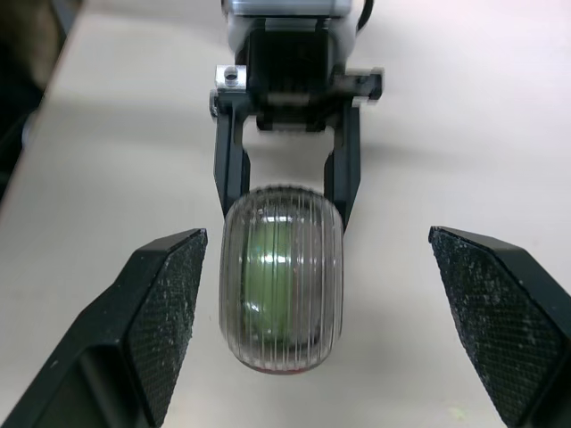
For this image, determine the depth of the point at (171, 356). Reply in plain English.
The point at (171, 356) has a depth from the camera of 7.5 cm.
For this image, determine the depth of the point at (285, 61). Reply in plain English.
The point at (285, 61) has a depth from the camera of 15.7 cm.
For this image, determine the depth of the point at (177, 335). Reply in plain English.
The point at (177, 335) has a depth from the camera of 7.9 cm.
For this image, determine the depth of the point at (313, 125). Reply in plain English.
The point at (313, 125) has a depth from the camera of 20.1 cm.
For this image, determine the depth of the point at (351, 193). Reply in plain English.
The point at (351, 193) has a depth from the camera of 17.2 cm.
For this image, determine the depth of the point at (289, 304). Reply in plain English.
The point at (289, 304) has a depth from the camera of 12.3 cm.
